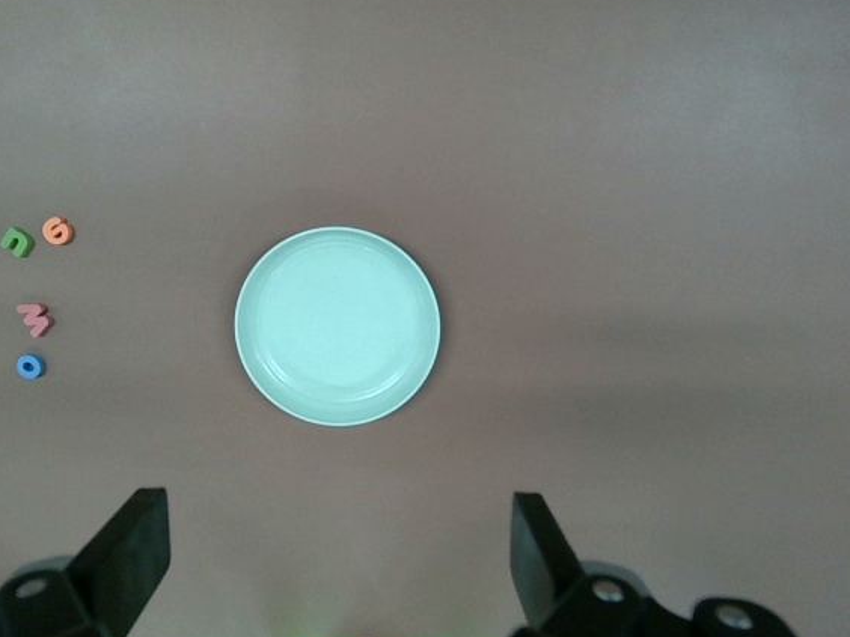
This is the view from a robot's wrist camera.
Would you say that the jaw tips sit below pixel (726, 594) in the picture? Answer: No.
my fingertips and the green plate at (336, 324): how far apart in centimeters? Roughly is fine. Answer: 42 centimetres.
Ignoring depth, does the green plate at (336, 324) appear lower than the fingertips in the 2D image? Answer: No.
